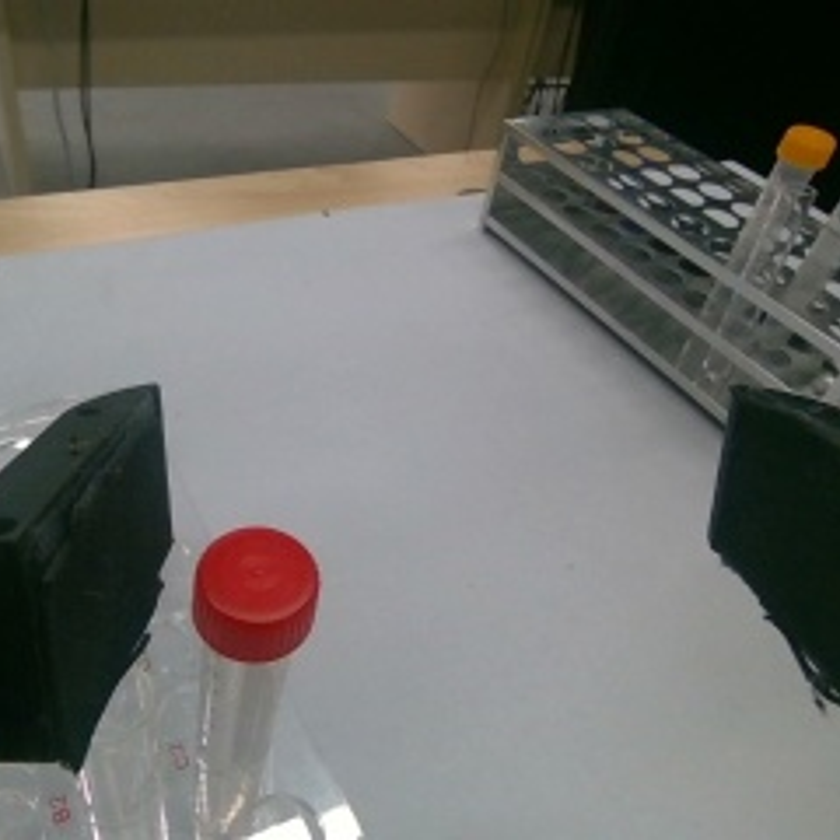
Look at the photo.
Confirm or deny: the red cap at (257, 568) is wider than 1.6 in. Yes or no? No
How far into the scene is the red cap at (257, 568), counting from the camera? Approximately 12.7 cm
